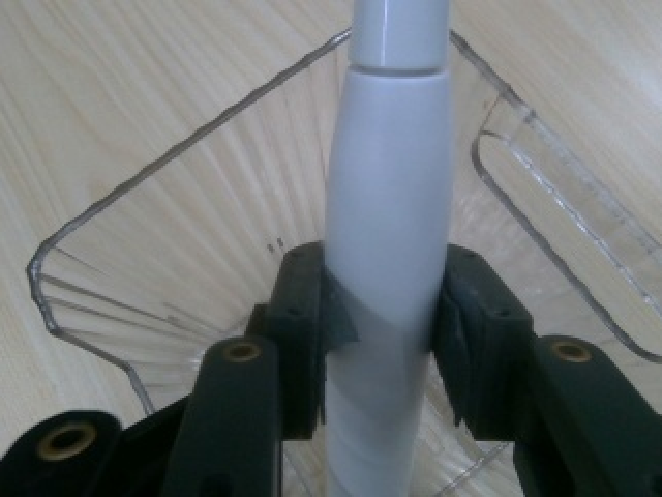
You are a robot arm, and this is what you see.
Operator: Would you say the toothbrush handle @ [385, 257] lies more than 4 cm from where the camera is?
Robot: Yes.
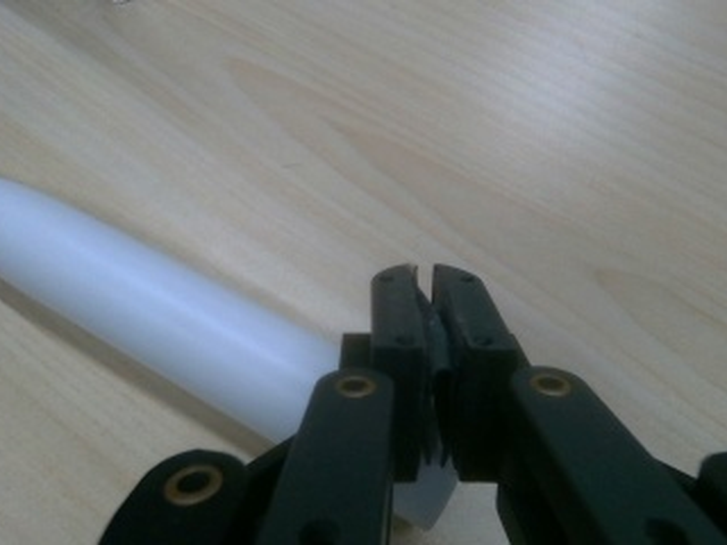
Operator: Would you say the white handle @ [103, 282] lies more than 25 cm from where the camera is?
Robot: No.
